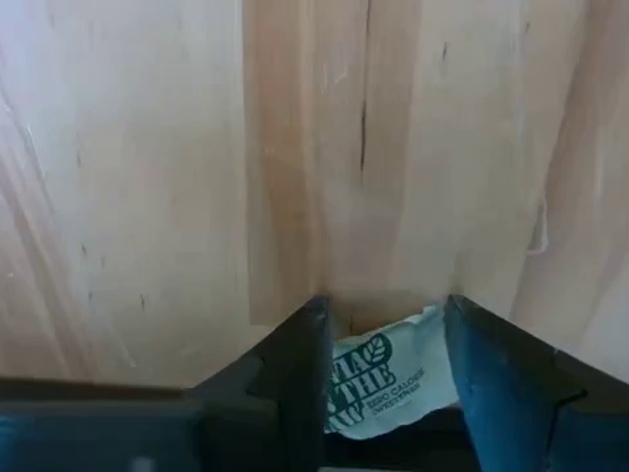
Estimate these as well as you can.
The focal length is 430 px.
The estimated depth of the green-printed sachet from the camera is 120 millimetres.
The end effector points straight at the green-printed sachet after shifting 2 millimetres to the left and 23 millimetres down.
